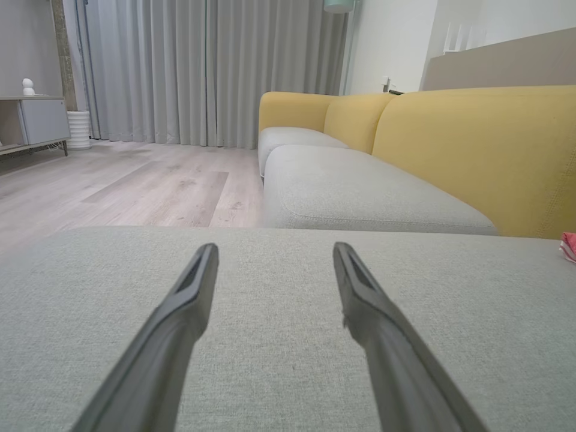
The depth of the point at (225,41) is 3.28 m.
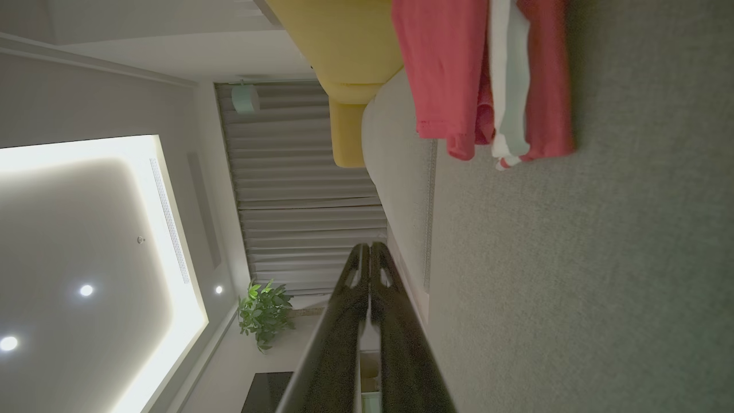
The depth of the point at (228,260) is 3.98 m.
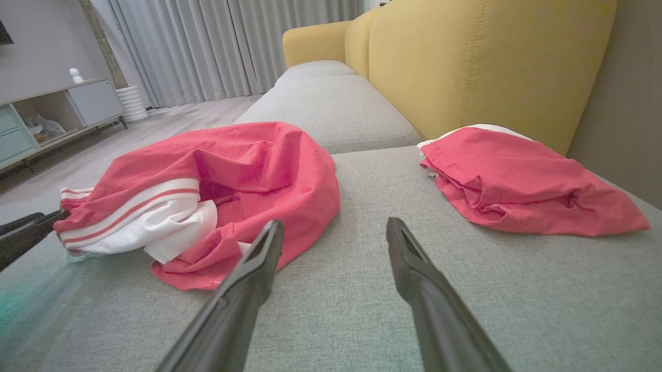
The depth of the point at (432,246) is 0.22 m.
